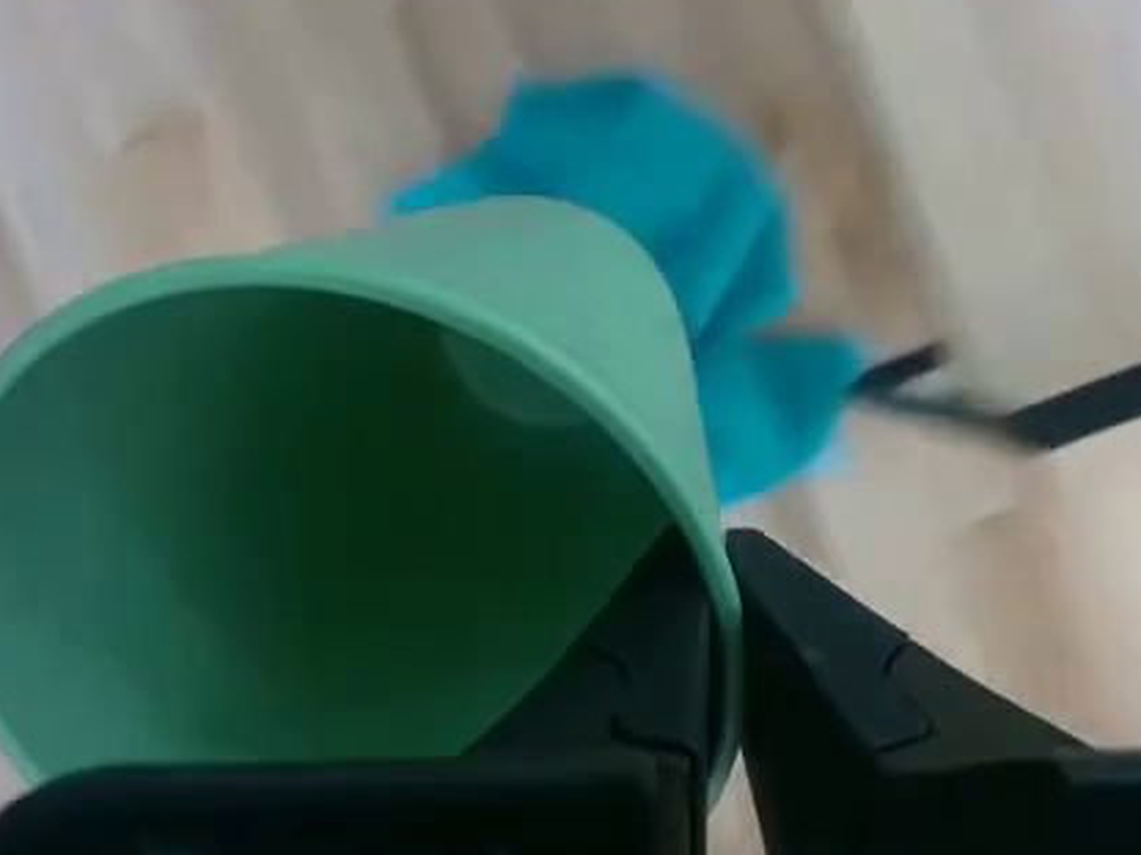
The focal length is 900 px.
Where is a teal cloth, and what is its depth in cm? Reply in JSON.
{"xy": [683, 171], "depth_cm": 32.6}
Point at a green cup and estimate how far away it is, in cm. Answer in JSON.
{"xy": [328, 474], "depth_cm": 15.2}
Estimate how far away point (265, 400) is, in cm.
13.9
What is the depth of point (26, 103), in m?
0.36
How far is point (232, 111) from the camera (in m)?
0.36
